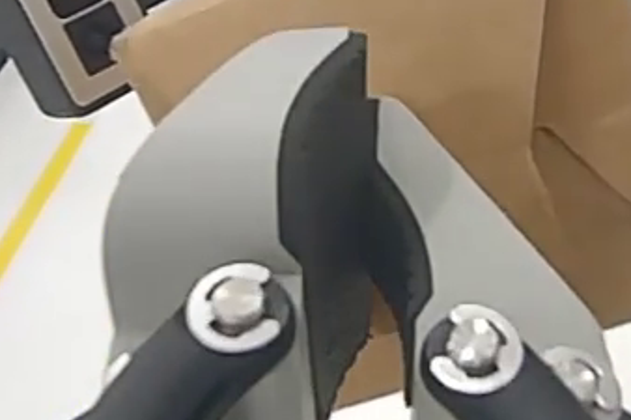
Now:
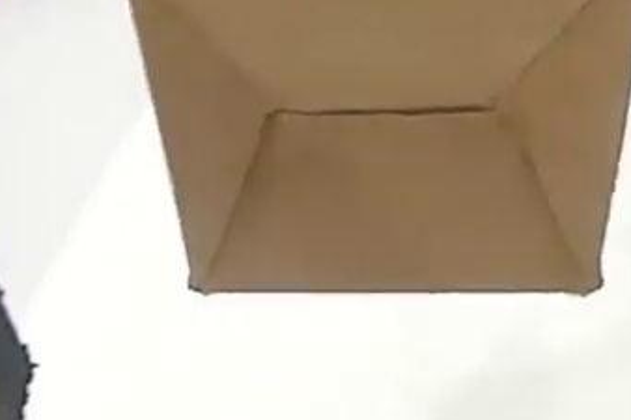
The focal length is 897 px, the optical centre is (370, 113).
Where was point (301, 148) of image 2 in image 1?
hidden
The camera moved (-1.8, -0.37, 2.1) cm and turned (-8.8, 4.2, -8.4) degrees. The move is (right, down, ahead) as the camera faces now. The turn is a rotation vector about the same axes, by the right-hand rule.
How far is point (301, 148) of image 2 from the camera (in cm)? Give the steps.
Match in image 1: hidden, so can't triangulate
Depth by eye ≈ 16.9 cm
